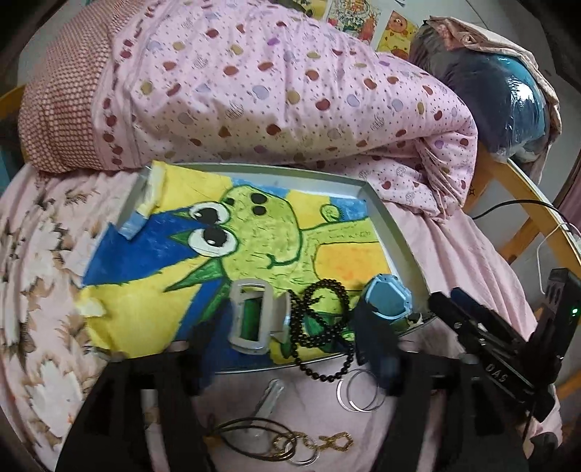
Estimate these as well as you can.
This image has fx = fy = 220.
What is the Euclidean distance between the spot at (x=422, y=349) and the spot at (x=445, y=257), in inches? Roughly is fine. Around 7 inches, point to point.
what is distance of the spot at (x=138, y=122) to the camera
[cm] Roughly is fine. Roughly 20 centimetres.
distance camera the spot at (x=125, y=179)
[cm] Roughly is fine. Looks like 25 centimetres.
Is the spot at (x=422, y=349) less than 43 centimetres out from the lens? yes
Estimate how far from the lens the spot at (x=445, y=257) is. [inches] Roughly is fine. The spot at (x=445, y=257) sits about 13 inches away.
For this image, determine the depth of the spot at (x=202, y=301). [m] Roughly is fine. The camera is 0.19 metres from the spot at (x=202, y=301).
